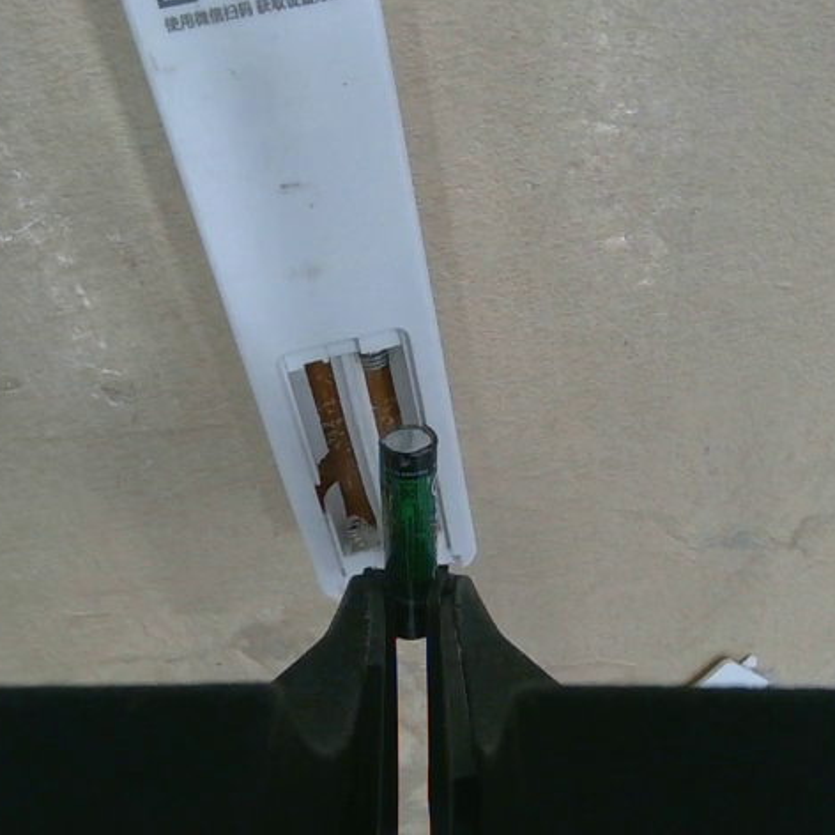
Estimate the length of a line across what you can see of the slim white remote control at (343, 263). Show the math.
Actual size ~ 3.4 cm
Opposite edges: (220, 293), (423, 244)
Size in the image = sqrt((423 - 220)**2 + (293 - 244)**2) = 209 px
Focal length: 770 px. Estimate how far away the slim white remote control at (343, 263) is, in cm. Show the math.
Depth = focal length * actual size / size in the image = 770 * 3.4 / 209 = 12.5 cm
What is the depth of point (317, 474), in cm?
15.1
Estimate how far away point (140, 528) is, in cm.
17.3
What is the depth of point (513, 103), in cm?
13.9
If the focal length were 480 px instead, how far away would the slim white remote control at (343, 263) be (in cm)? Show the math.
Depth = focal length * actual size / size in the image = 480 * 3.4 / 209 = 7.8 cm
